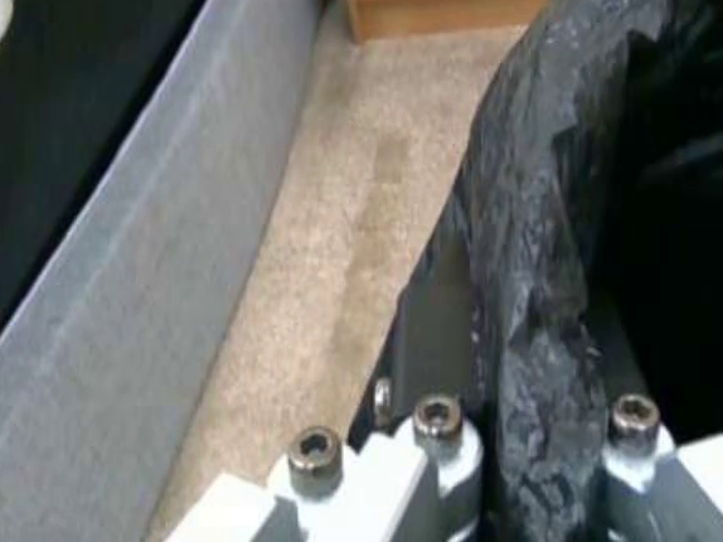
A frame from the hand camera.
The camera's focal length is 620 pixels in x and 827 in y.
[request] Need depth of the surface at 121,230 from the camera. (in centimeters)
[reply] 54.2 centimeters
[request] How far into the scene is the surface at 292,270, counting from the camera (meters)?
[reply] 0.733 meters
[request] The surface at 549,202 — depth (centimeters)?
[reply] 9.7 centimeters
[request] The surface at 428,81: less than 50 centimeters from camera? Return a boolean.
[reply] False
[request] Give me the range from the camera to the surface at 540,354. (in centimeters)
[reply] 9.2 centimeters
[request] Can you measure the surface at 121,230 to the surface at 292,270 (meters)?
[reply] 0.227 meters
